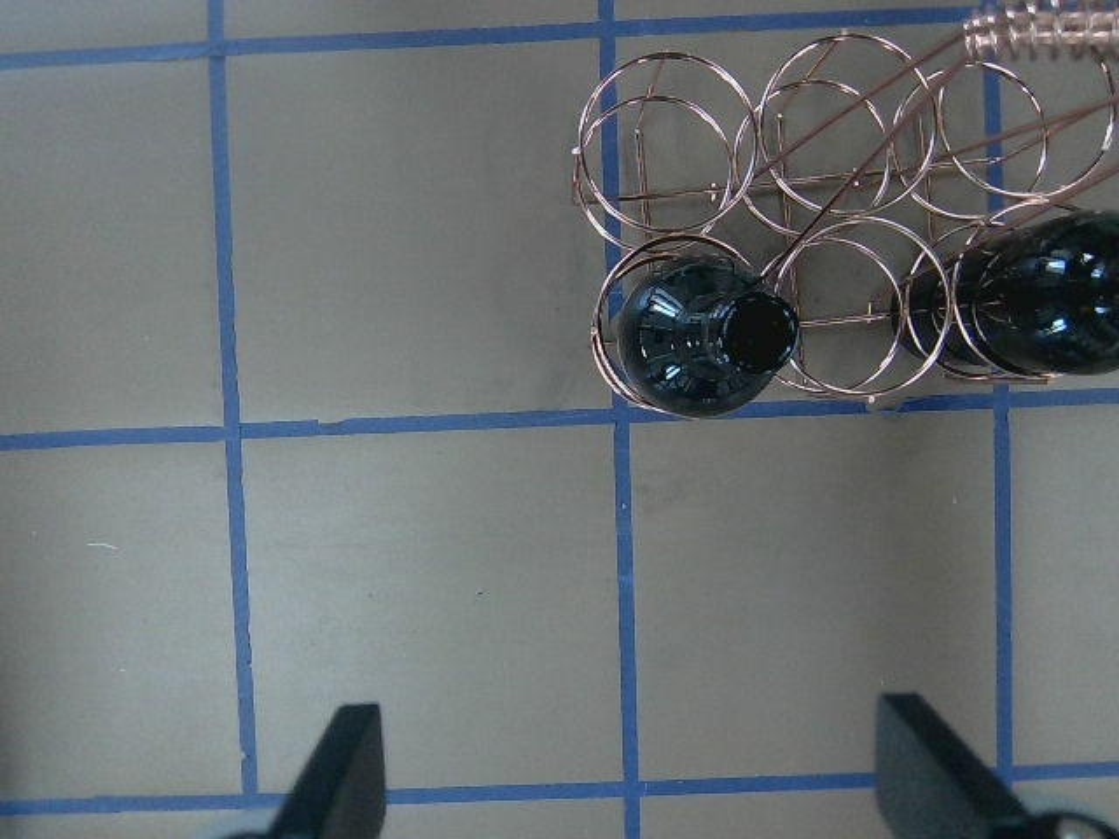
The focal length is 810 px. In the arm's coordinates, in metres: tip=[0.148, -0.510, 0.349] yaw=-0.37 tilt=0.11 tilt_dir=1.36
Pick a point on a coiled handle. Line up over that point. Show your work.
Coiled handle: pixel (1086, 30)
Where the gripper would land: (595, 521)
Gap right in the image ≈ 0.109 m
Gap up in the image ≈ 0.147 m
Image right, in the arm's axes = (cos(yaw), sin(yaw)) = (cos(-0.37), sin(-0.37)) = (0.932, -0.362)
Image up, in the arm's axes = (-sin(yaw), cos(yaw)) = (0.362, 0.932)
Move = gap right × image right + gap up × image up = 0.109 × (0.932, -0.362) + 0.147 × (0.362, 0.932) = (0.155, 0.098) m
Target = tip + move = (0.148, -0.510) + (0.155, 0.098) = (0.303, -0.412) m
Distance to move = √(0.155² + 0.098²) = 0.183 m
Lined up already (within 0.02 m)? 0.183 ≥ 0.02, so no
